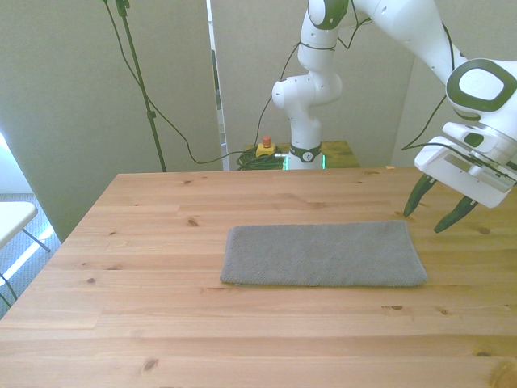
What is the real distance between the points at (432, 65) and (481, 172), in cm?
27.5
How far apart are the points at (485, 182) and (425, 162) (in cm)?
13.3
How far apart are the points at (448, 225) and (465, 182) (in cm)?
10.3
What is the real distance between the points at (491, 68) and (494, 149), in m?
0.141
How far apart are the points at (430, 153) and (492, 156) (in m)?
0.101
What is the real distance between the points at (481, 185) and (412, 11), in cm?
37.5
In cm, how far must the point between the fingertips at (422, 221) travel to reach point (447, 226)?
5.1
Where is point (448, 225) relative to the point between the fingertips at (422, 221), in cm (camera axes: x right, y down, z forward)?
5.0, 0.8, -0.9
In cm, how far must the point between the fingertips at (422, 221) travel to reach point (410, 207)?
5.3
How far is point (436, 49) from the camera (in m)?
0.701
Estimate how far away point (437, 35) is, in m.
0.683
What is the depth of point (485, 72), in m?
0.558
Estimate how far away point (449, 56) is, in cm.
69.3
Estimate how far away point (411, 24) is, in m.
0.654
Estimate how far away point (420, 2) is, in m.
0.631
